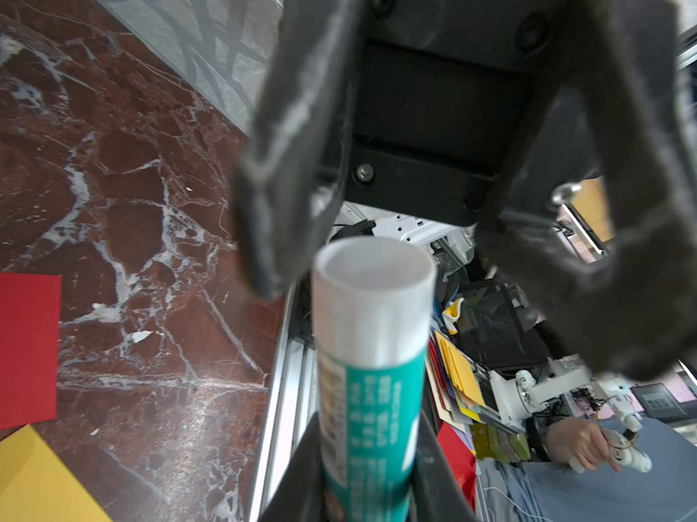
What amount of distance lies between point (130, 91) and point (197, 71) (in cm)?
20.3

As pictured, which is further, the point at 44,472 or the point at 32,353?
the point at 32,353

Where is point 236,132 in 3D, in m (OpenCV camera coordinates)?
(-0.202, -0.219, 0.549)

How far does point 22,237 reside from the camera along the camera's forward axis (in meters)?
0.27

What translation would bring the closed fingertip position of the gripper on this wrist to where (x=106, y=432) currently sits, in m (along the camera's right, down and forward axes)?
(-0.200, 0.079, 0.154)

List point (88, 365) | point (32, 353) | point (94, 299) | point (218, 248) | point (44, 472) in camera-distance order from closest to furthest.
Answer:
point (44, 472) → point (32, 353) → point (88, 365) → point (94, 299) → point (218, 248)

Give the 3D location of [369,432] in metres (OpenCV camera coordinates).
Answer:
(0.004, 0.030, 0.054)

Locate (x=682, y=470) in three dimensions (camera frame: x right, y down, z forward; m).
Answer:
(0.863, 0.508, 0.695)

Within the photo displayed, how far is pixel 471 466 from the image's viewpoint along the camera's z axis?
0.58 m

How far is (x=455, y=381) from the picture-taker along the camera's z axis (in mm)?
611

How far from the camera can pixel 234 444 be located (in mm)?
315

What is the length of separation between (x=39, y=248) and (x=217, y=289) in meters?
0.15

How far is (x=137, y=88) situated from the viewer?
42.7cm

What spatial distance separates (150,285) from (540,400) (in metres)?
1.00

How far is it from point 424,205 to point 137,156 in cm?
40.8

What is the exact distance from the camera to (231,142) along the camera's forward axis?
1.737 feet

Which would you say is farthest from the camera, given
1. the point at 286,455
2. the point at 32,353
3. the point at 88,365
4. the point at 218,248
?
the point at 218,248

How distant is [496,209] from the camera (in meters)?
0.09

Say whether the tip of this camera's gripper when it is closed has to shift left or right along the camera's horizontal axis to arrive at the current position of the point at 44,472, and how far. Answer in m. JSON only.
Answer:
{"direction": "left", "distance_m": 0.215}

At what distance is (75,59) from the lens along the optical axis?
1.234 ft

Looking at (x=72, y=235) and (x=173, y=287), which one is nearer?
(x=72, y=235)

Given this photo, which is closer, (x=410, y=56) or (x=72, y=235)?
(x=410, y=56)

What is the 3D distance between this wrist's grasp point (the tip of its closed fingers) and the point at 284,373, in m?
0.33

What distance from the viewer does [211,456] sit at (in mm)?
295

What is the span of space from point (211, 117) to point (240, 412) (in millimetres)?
442

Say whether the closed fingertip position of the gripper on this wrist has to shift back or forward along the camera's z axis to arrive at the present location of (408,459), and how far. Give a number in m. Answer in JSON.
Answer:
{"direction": "back", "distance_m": 0.034}

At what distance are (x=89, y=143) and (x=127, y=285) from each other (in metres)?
0.16
